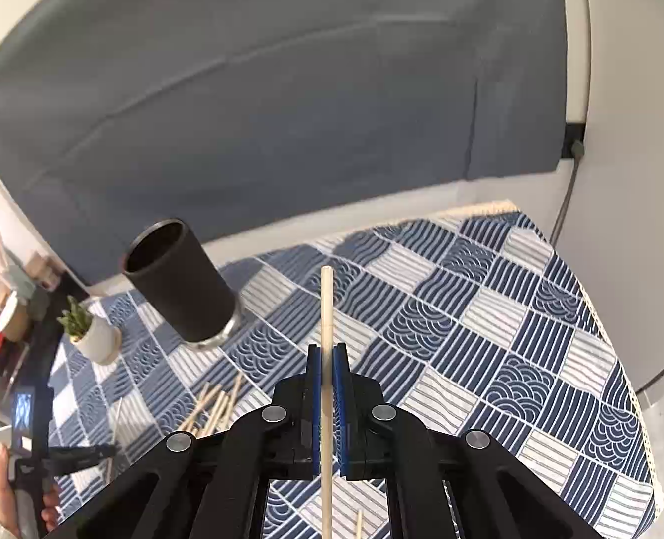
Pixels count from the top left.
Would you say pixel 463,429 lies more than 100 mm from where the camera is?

Yes

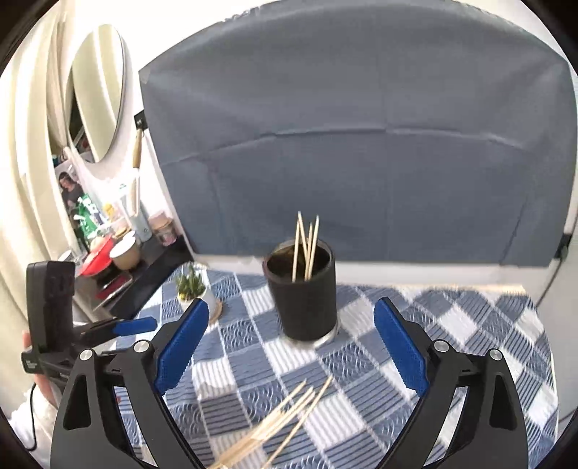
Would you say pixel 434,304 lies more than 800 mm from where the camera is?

No

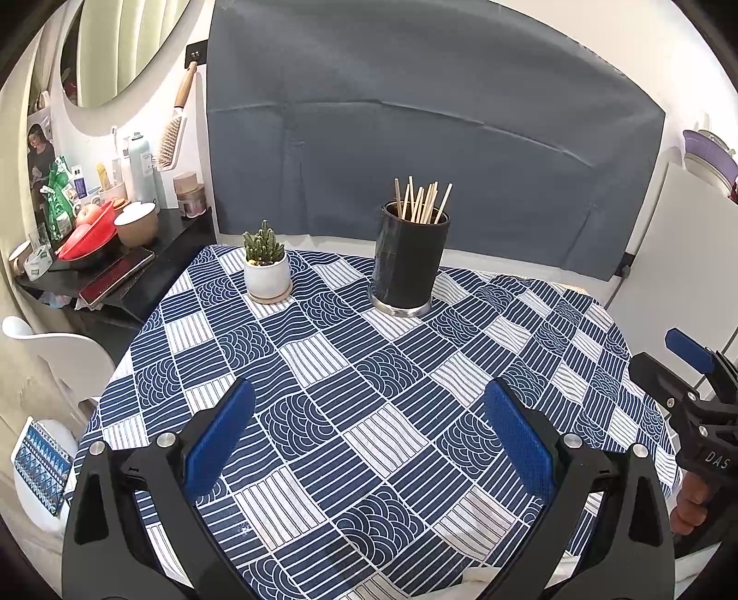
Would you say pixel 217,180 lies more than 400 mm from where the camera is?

Yes

